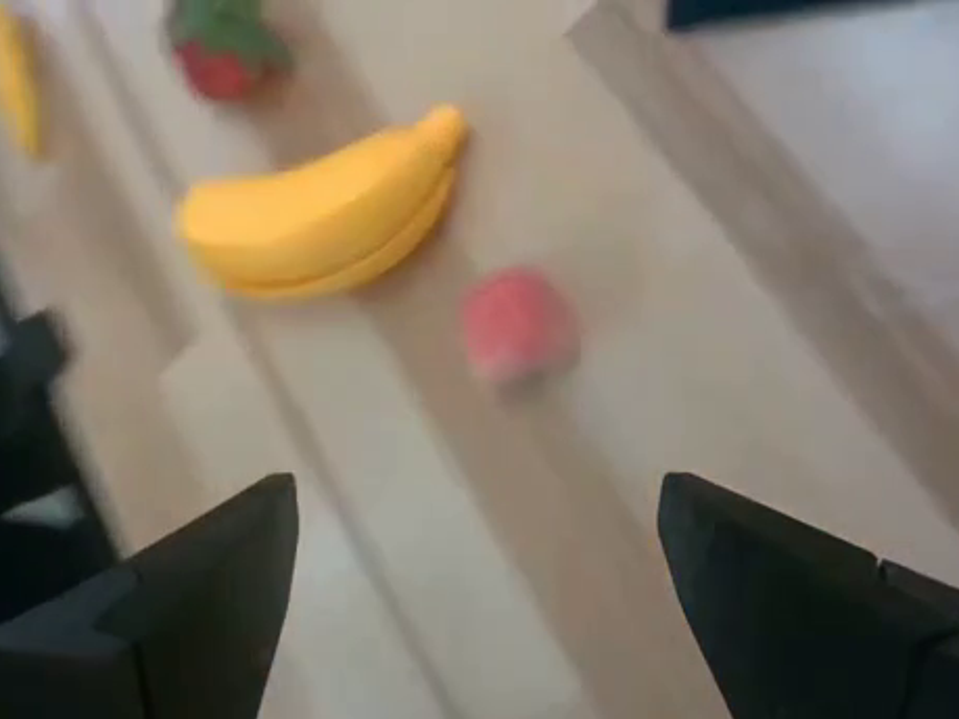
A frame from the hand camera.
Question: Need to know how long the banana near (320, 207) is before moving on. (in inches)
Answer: 3.1 inches

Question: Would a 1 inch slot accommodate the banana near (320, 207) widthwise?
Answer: no

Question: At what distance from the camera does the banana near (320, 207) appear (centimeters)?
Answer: 17.3 centimeters

